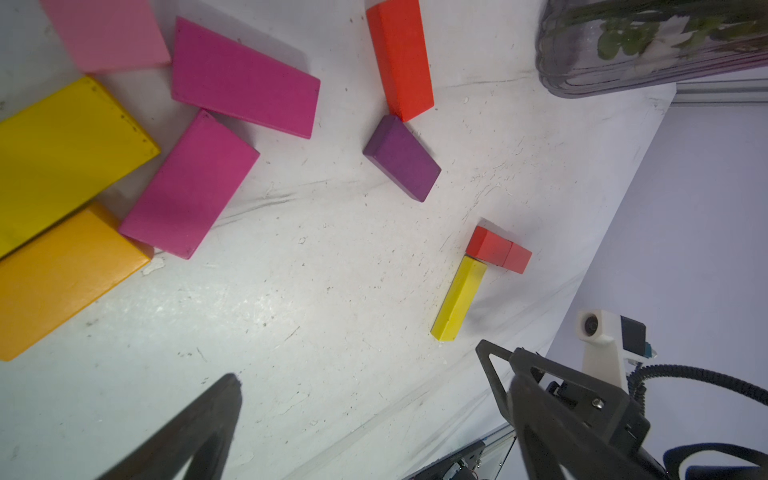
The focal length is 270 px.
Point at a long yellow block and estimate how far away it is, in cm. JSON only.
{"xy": [468, 279], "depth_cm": 27.9}
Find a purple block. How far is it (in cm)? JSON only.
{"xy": [396, 152], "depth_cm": 17.8}
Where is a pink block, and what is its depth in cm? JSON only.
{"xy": [230, 81], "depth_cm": 11.6}
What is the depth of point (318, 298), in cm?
19.6
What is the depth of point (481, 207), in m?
0.274
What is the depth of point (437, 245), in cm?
25.3
